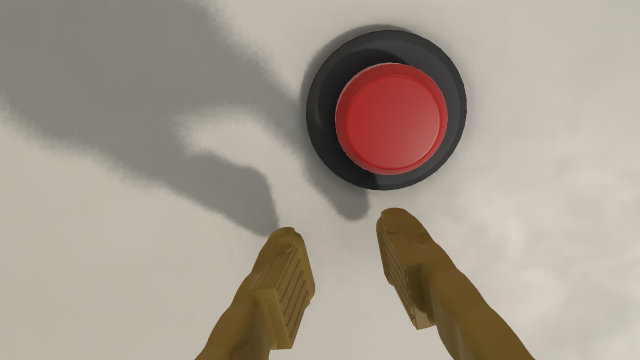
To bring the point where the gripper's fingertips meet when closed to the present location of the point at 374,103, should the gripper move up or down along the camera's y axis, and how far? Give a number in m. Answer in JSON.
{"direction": "up", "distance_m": 0.060}

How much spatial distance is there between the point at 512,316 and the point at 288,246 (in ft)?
0.443

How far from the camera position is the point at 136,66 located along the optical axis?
186 mm

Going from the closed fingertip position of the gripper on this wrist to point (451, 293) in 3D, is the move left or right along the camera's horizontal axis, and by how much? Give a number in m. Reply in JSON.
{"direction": "right", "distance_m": 0.026}

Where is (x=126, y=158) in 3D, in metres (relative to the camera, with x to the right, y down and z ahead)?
(-0.093, -0.010, 0.199)

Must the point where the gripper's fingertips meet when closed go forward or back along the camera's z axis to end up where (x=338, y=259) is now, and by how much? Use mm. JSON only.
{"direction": "forward", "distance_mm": 37}

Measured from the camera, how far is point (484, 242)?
20.6 centimetres

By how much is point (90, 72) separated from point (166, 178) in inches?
2.27

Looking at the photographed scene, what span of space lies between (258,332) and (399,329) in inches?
4.55

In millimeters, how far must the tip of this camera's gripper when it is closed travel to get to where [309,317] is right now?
66

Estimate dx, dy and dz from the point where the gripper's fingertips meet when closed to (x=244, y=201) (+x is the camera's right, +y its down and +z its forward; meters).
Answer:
(-0.047, -0.021, 0.030)

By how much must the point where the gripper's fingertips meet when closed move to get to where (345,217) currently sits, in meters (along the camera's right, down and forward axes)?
(0.002, -0.013, 0.030)

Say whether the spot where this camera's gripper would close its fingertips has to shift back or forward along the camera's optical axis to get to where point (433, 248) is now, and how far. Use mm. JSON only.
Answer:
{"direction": "back", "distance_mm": 33}

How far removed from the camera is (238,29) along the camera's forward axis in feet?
0.591

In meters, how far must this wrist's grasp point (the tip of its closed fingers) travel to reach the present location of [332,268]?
0.042

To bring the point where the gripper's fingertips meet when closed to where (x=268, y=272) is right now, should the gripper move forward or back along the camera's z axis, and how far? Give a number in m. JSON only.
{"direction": "back", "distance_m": 0.027}

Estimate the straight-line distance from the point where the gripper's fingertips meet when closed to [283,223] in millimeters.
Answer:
44

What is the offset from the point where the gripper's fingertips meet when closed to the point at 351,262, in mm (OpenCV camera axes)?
(6, 11, 38)

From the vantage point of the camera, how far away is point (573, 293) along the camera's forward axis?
21.2 centimetres

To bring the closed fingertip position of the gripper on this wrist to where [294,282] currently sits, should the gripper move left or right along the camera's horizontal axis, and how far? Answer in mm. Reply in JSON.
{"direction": "left", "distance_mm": 20}
